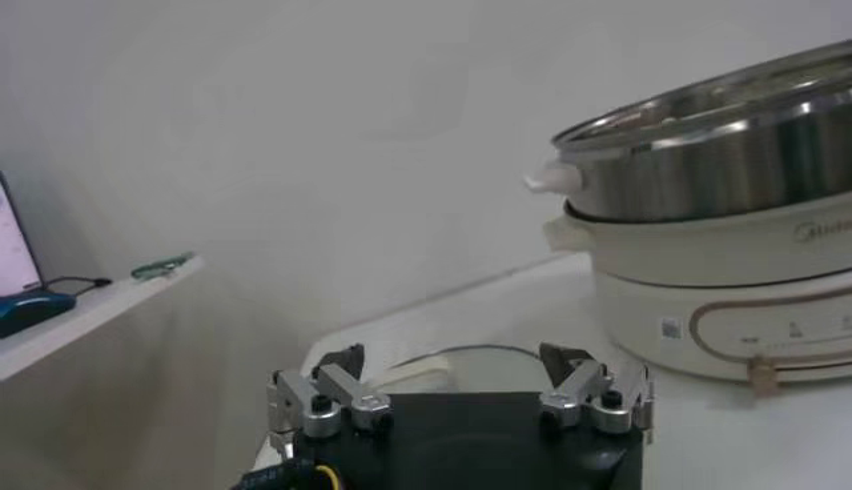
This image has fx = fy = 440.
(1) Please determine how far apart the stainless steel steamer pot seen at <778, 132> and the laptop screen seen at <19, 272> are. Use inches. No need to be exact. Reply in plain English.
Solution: About 36 in.
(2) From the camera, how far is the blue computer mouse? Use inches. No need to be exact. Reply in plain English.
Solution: Depth: 18 in.
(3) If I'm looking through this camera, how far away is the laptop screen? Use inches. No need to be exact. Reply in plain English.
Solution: About 25 in from the camera.
